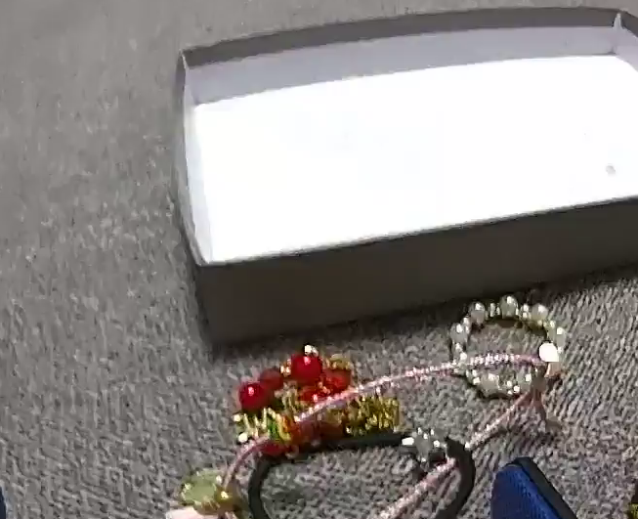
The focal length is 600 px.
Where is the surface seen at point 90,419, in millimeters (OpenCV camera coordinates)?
(-72, 51, 177)

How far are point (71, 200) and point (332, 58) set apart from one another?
16.5cm

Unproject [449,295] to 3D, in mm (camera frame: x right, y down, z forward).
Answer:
(44, 12, 198)

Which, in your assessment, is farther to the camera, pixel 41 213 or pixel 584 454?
pixel 41 213

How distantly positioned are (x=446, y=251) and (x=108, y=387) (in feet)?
0.385

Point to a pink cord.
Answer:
(429, 373)

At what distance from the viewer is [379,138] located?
293 mm

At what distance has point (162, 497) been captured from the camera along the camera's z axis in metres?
0.156

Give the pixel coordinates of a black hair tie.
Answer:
[361, 504]

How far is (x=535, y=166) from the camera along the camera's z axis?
27.0 centimetres

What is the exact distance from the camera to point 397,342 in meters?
0.194

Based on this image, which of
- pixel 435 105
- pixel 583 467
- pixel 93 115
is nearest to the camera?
pixel 583 467

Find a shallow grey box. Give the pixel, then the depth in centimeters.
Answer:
(503, 255), 19.1 centimeters

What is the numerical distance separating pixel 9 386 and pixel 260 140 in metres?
0.169

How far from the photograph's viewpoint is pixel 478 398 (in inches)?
6.97

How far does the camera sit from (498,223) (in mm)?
181

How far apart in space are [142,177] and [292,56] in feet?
0.366

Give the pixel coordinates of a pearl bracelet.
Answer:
[508, 343]

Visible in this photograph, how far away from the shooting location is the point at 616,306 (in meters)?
0.199

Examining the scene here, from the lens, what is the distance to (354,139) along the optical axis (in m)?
0.292

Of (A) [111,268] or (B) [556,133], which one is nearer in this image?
(A) [111,268]
